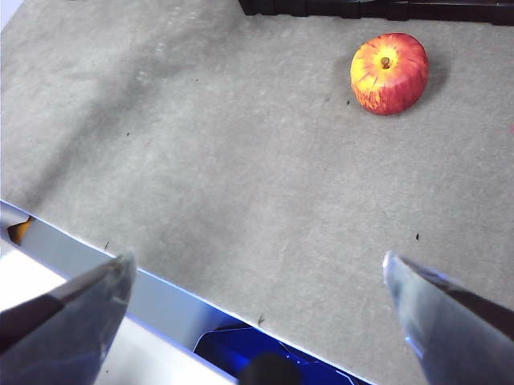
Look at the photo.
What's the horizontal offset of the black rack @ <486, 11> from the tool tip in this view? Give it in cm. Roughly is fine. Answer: Right by 23 cm.
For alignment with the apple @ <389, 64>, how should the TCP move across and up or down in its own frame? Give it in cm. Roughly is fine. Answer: Right by 12 cm, up by 6 cm.
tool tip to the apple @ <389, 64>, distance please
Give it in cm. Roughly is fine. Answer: About 27 cm.
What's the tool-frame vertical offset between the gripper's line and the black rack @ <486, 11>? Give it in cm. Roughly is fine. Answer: Up by 11 cm.
